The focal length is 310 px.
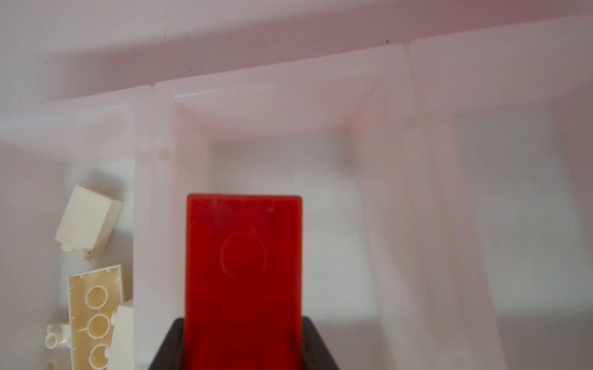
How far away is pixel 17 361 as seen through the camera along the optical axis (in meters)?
0.165

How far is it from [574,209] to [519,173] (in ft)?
0.106

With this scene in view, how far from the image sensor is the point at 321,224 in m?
0.212

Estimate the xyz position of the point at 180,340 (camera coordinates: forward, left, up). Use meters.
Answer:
(0.080, 0.031, -0.039)

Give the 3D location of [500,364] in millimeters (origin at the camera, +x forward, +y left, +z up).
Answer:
(131, -70, -59)

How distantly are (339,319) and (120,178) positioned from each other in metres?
0.177

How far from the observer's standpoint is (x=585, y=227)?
8.50 inches

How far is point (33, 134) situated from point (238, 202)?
155 millimetres

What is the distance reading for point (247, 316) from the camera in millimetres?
79

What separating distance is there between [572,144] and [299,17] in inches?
7.32

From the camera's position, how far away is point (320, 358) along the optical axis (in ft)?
0.262

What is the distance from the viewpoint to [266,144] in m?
0.208

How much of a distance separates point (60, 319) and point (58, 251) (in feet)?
0.146

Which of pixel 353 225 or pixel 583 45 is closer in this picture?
pixel 583 45

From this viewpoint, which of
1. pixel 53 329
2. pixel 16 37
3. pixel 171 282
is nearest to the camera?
pixel 171 282

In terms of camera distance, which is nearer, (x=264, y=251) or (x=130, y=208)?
(x=264, y=251)

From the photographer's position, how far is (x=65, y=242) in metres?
0.190

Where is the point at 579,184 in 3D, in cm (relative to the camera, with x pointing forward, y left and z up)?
(21.6, -15.9, 0.2)

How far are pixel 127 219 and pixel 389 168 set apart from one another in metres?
0.177

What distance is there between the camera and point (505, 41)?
149mm

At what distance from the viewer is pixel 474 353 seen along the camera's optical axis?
131 mm

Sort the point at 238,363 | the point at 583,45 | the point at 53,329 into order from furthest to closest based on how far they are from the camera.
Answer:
1. the point at 53,329
2. the point at 583,45
3. the point at 238,363

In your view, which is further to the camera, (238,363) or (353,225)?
(353,225)
